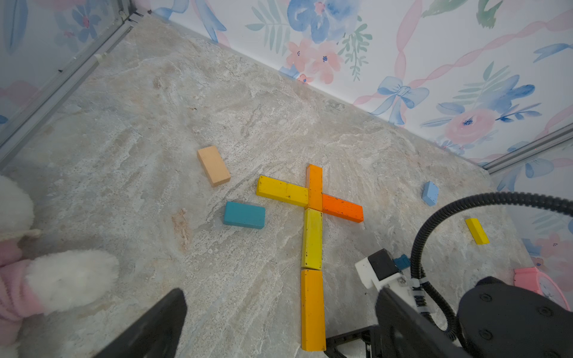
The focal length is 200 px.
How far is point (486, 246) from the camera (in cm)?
50.7
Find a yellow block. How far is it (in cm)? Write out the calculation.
Location: (312, 238)
Edge pixels: (311, 268), (314, 210)
Apparent size = √((314 − 311)² + (268 − 210)²) = 58 px
Real size ≈ 8.7 cm
Depth = focal length × real size ÷ apparent size = 200 × 8.7 ÷ 58 = 30.0 cm
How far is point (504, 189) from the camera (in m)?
0.694
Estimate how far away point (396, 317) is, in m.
0.078
